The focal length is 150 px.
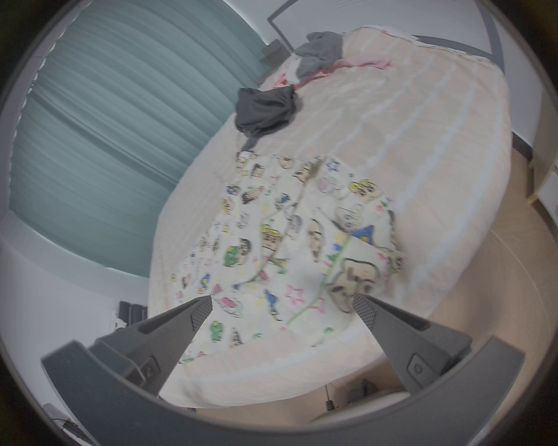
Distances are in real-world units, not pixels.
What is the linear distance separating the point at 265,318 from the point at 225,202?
0.29 meters

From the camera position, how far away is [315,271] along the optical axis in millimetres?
172

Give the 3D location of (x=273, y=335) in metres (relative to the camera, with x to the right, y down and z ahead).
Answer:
(-0.007, 0.165, 0.189)

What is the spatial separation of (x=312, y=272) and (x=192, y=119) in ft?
5.30

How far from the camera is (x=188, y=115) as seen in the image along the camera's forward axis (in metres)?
1.06

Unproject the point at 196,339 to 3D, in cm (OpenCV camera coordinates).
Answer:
(-18.8, 26.6, 26.4)

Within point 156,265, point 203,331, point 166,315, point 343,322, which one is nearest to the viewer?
point 166,315

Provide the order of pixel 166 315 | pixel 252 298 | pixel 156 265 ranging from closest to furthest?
pixel 166 315
pixel 252 298
pixel 156 265

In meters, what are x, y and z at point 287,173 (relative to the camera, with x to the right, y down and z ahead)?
(0.018, -0.094, 0.277)

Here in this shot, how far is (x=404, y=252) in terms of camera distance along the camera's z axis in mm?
142

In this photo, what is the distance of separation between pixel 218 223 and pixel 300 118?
382 millimetres

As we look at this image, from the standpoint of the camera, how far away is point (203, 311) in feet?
0.26

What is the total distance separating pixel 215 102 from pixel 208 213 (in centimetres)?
131.4

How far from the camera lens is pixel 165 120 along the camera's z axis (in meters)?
0.98

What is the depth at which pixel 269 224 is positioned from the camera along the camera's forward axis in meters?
0.27

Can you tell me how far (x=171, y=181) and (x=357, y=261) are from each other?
174.5cm

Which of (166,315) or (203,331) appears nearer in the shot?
(166,315)

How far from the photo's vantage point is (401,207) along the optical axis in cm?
16.0

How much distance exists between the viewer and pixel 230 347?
0.22 metres

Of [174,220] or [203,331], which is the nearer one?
[203,331]

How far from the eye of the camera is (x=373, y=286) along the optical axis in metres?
0.13

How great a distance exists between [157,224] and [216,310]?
132.1 centimetres

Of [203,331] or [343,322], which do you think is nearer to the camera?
[343,322]
